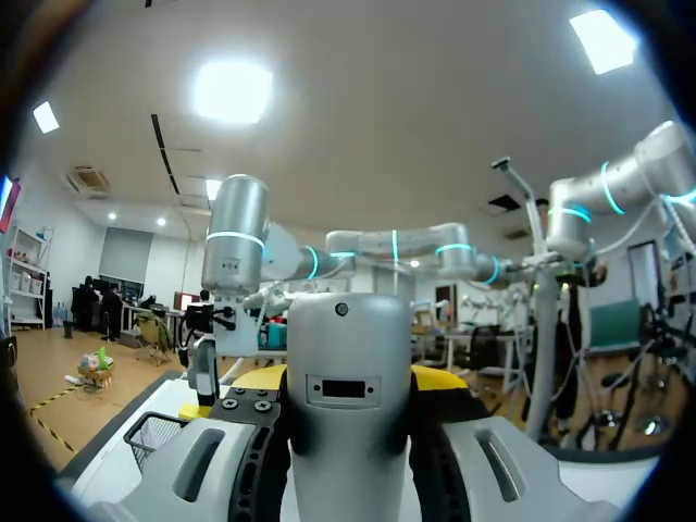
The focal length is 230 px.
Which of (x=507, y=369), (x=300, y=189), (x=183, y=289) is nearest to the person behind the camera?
(x=507, y=369)

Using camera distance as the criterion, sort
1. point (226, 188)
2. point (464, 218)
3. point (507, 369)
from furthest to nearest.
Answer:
point (464, 218), point (507, 369), point (226, 188)

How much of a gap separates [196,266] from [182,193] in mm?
1921

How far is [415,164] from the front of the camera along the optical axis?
2.319 meters

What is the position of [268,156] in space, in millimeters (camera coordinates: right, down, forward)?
(-948, -1255, 2208)

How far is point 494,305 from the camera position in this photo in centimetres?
300.0

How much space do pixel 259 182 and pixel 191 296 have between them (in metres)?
4.536

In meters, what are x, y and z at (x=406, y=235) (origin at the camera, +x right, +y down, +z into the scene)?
(0.178, -0.115, 0.765)

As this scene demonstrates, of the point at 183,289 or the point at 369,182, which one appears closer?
the point at 369,182

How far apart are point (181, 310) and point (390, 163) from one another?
14.490 ft

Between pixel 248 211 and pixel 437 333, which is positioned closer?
pixel 248 211

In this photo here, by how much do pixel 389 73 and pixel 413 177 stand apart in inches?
57.52

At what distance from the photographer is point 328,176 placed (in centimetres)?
265.1

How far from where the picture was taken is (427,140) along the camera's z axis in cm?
192.8

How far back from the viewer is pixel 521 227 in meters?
3.461

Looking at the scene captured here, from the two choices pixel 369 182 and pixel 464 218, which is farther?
pixel 464 218

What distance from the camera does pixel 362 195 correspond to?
120.32 inches

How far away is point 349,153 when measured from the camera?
7.291ft

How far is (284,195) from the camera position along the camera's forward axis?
10.018 ft

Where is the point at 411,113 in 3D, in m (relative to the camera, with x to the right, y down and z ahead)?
(0.499, -1.343, 1.613)

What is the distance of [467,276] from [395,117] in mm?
1667

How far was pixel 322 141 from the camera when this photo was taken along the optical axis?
204.4 centimetres

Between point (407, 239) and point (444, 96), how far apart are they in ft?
5.007
